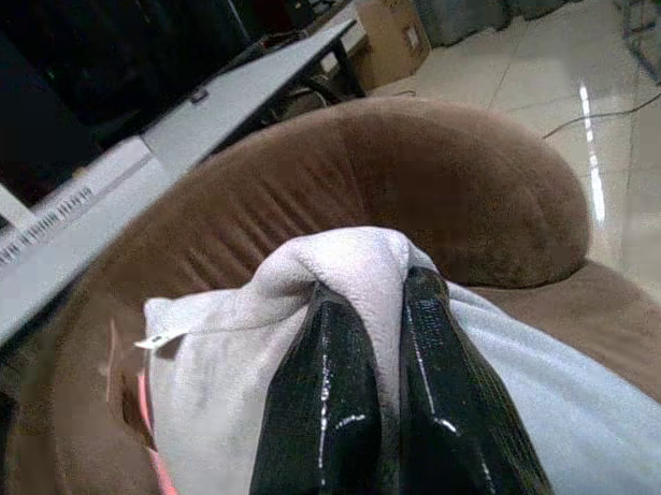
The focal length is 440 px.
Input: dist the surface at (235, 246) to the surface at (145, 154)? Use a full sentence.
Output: Between the surface at (235, 246) and the surface at (145, 154), the distance is 0.59 meters.
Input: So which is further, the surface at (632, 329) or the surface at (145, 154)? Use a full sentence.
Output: Of the surface at (632, 329) and the surface at (145, 154), the camera is farther from the surface at (145, 154).
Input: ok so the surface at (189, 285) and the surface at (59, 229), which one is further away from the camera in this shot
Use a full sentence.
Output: Comparing how far the surface at (189, 285) and the surface at (59, 229) are from the camera, the farther is the surface at (59, 229).
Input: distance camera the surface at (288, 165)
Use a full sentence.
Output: Along the camera's viewing axis, the surface at (288, 165) is 0.74 meters out.
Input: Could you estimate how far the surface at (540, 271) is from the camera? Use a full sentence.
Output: The picture puts the surface at (540, 271) at a depth of 0.63 meters.
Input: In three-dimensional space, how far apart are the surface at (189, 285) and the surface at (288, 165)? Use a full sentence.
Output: The surface at (189, 285) and the surface at (288, 165) sit about 0.25 meters from each other.
